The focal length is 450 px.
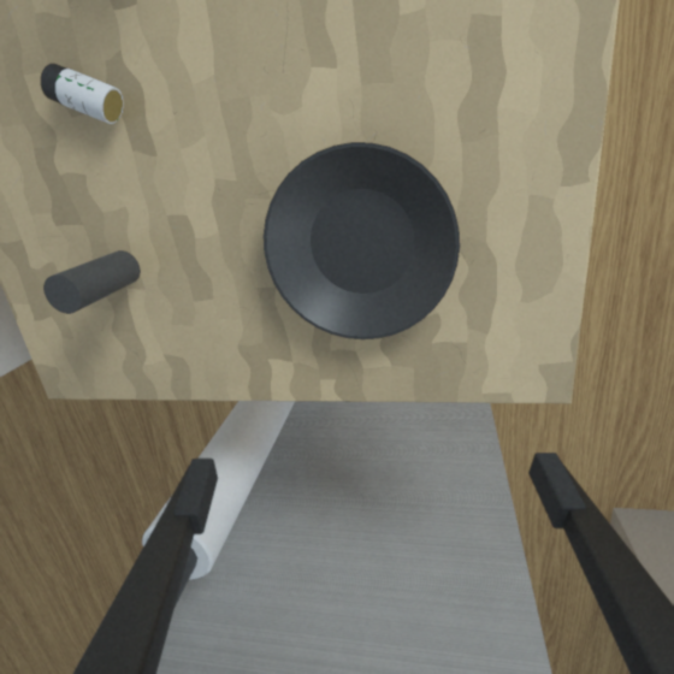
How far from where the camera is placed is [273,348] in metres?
0.416

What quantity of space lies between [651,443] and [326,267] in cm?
149.5

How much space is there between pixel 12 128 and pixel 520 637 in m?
0.765

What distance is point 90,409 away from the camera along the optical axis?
5.889ft

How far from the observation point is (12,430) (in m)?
1.929

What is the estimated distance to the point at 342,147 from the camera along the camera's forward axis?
311 mm

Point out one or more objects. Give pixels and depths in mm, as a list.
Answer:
- cylinder [90,281]: 349 mm
- plate [361,241]: 356 mm
- battery [82,93]: 327 mm

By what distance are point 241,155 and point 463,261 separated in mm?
193

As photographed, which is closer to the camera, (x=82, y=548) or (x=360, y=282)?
(x=360, y=282)

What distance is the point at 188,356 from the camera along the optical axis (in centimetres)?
43.7

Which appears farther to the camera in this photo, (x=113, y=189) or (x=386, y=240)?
(x=113, y=189)

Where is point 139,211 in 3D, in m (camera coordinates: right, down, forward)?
(-0.170, -0.108, 0.385)

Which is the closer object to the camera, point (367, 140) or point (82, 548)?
point (367, 140)

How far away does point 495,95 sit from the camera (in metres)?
0.303

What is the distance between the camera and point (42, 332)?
45.9 cm

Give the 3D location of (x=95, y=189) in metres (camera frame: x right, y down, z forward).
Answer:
(-0.207, -0.126, 0.384)

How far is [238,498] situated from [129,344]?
0.274m

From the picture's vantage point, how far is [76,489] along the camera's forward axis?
2.011 m
